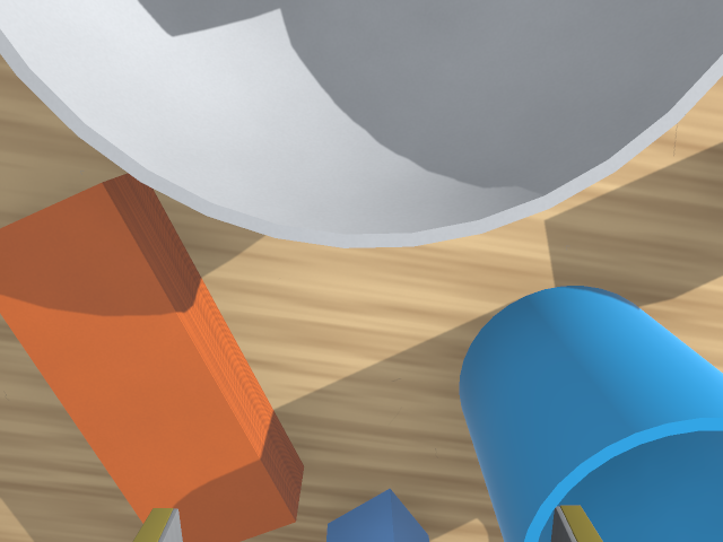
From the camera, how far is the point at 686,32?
0.115 m

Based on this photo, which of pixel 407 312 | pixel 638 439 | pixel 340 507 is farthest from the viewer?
pixel 340 507

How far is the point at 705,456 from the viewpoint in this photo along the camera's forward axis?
166 mm

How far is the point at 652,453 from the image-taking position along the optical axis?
7.35 inches

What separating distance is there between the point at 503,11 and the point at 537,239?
69mm

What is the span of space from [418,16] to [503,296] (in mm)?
90

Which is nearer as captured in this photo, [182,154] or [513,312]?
[182,154]

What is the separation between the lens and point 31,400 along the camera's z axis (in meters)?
0.196

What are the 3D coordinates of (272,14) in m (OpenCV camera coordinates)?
(-0.024, -0.071, 0.152)

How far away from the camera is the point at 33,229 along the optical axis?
0.148 meters

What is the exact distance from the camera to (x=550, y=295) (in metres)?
0.178

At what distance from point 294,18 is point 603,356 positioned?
0.121 metres

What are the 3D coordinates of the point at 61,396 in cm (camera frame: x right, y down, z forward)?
(-8.9, 3.7, 16.4)

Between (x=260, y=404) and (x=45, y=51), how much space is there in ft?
0.399

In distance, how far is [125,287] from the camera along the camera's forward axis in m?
0.154

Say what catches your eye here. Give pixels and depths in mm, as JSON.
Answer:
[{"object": "mug", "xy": [591, 407], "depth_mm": 124}, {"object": "block", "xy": [147, 363], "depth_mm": 161}]

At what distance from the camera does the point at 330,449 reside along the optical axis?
0.203m

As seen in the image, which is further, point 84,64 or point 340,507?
point 340,507
